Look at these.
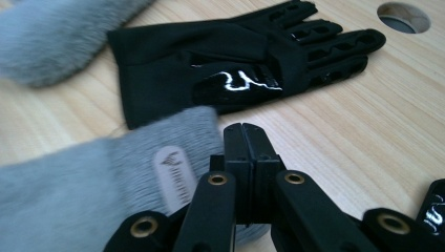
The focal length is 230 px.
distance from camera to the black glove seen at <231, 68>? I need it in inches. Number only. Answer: 6.6
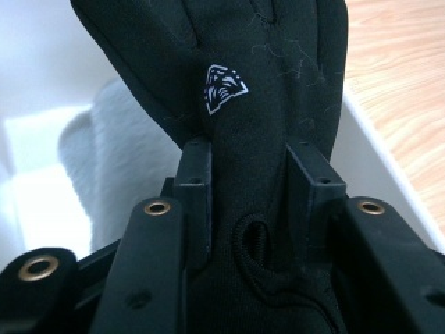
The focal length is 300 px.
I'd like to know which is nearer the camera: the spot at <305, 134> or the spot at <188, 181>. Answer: spot at <188, 181>
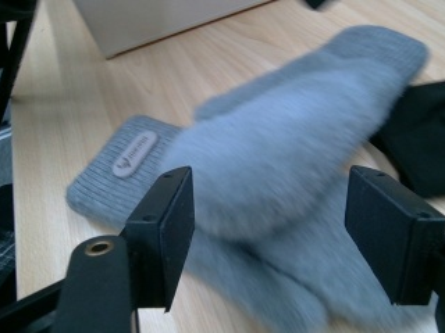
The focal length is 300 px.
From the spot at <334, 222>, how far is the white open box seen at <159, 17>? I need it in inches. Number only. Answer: 10.5
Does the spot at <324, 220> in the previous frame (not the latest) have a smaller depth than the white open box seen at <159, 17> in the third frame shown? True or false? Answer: True.
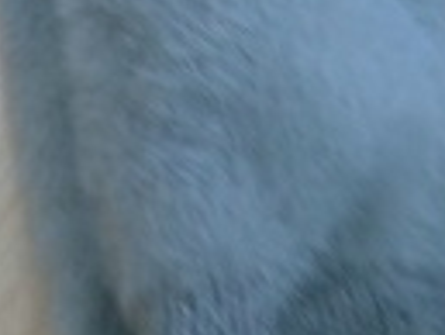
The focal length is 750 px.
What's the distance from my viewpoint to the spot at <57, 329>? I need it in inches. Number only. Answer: 6.5
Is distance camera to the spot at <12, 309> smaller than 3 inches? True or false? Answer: False.
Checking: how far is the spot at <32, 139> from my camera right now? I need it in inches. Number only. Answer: 7.2
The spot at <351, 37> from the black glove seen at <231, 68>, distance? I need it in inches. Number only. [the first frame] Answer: 4.3
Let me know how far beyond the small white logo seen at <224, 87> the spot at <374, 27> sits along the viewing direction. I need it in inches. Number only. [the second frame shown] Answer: 13.2
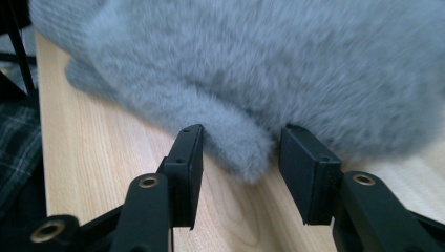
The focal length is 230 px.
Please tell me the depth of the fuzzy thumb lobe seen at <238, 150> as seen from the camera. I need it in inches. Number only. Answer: 4.0
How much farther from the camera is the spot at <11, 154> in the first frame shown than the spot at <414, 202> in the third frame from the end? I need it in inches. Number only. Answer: 2.9
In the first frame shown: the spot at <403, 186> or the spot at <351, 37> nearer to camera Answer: spot at <403, 186>
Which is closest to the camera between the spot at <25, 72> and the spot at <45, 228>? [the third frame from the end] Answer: spot at <45, 228>
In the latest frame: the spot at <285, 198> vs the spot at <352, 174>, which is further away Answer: spot at <285, 198>
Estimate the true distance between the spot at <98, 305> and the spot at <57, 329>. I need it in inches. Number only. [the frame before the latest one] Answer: 0.4
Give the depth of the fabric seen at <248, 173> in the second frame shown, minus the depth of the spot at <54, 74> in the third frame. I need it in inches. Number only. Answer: -8.8
